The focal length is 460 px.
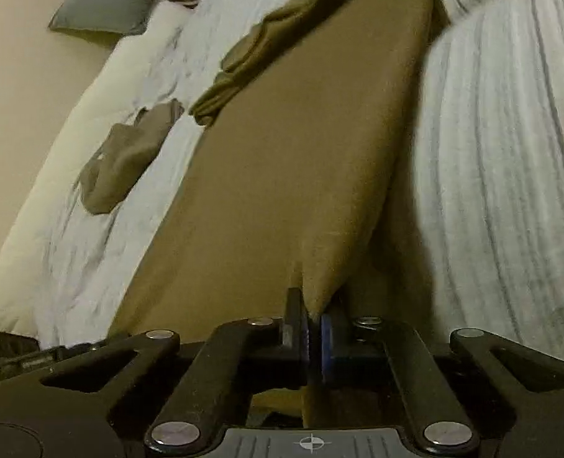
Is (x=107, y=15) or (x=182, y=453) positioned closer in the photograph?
(x=182, y=453)

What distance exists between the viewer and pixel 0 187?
135.1 centimetres

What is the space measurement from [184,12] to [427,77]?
179.7 cm

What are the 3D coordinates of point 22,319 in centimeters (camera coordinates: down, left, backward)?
(26.7, 73.0, -114.7)

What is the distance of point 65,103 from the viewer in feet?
5.082

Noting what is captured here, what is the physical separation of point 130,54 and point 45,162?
20.40 inches

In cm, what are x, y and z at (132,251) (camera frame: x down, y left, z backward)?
(3.5, 21.4, -64.2)

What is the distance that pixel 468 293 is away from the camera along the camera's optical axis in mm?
142

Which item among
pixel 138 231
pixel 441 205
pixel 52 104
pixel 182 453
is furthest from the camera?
pixel 52 104

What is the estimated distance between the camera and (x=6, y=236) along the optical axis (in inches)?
52.10

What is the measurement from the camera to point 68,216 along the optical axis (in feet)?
3.257

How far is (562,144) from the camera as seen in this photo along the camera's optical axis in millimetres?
116

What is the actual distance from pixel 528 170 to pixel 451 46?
3.42 inches

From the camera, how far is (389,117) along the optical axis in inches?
7.26

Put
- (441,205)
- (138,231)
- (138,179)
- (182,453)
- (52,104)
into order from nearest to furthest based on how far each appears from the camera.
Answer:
1. (182,453)
2. (441,205)
3. (138,231)
4. (138,179)
5. (52,104)

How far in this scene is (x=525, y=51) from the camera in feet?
0.449

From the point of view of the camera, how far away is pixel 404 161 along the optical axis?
17.7 cm

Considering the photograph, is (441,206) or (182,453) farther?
(441,206)

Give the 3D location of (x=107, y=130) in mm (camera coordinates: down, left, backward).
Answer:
(-313, 574, -1416)

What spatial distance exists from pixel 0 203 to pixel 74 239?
0.666 m

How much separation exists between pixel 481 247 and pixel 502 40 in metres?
0.081

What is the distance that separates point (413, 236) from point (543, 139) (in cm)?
5.9

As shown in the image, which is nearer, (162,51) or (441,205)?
(441,205)
